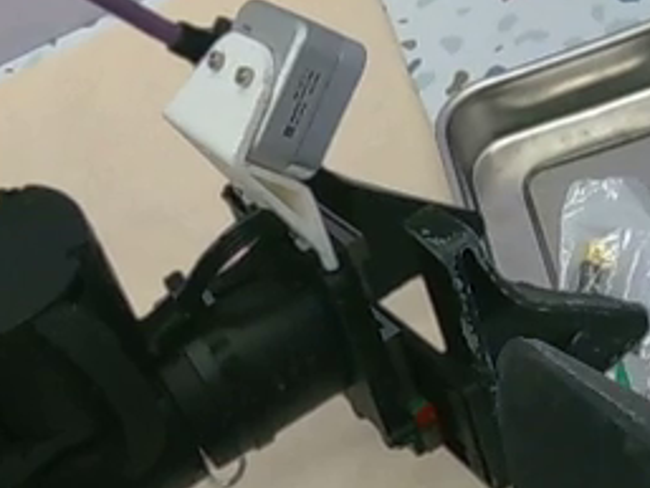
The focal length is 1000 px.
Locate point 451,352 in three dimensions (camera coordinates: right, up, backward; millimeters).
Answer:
(37, -32, -303)

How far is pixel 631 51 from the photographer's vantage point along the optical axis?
0.532m

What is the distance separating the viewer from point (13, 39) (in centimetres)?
77.2

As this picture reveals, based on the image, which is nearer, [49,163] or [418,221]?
[418,221]

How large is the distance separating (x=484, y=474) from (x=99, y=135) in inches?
17.87

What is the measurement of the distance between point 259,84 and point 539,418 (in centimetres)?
15.5

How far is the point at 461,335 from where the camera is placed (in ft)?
0.962

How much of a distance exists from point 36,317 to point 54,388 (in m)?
0.027

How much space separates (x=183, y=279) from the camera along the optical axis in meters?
0.325

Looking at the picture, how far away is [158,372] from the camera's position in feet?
0.963

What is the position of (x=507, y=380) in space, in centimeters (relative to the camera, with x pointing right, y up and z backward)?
(2.6, -2.0, -15.0)

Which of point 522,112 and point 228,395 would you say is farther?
point 522,112

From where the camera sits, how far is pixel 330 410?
0.518 m

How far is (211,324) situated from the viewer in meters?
0.307

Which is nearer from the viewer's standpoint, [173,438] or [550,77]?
[173,438]

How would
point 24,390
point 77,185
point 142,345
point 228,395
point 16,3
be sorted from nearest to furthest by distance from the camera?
1. point 24,390
2. point 142,345
3. point 228,395
4. point 77,185
5. point 16,3

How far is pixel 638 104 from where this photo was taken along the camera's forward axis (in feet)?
1.810

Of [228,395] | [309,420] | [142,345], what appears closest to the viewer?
[142,345]

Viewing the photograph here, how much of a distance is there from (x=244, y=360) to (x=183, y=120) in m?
0.076

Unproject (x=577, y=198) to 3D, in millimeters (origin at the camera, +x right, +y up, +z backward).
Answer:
(124, 23, -510)

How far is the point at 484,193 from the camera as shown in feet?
1.828

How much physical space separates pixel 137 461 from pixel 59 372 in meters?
0.049

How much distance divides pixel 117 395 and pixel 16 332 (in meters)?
0.042
